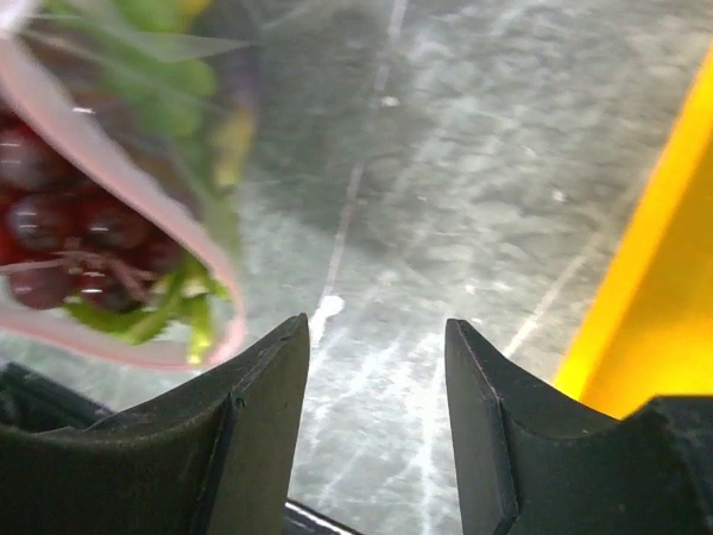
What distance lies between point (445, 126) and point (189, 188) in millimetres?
156

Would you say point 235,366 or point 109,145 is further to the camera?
point 109,145

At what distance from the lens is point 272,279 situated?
0.335 metres

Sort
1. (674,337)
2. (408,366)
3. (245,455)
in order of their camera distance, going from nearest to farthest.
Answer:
(245,455), (674,337), (408,366)

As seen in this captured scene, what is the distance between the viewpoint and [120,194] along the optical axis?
0.548ft

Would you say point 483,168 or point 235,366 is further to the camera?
point 483,168

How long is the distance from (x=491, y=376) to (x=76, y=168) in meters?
0.151

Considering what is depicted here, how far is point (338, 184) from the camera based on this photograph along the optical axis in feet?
1.035

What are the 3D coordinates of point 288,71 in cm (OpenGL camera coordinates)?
(-4.3, 12.3, -32.8)

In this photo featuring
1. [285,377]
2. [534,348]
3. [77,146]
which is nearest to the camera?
[285,377]

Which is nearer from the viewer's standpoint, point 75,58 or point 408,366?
point 75,58

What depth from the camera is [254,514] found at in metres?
0.094

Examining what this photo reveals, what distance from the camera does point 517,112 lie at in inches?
10.72

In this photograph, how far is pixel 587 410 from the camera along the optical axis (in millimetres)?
77

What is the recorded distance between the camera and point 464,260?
285mm

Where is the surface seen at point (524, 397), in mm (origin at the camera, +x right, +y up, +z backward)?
(28, -22, -83)

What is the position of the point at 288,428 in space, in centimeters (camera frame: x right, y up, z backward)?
(-1.6, -3.7, -12.2)

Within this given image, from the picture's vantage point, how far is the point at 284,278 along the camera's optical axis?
0.331m

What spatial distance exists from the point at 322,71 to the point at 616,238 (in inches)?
7.75

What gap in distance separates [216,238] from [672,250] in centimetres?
21.1

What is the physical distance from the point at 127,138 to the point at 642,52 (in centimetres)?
23.9

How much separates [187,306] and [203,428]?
145mm

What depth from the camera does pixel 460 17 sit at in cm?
28.4
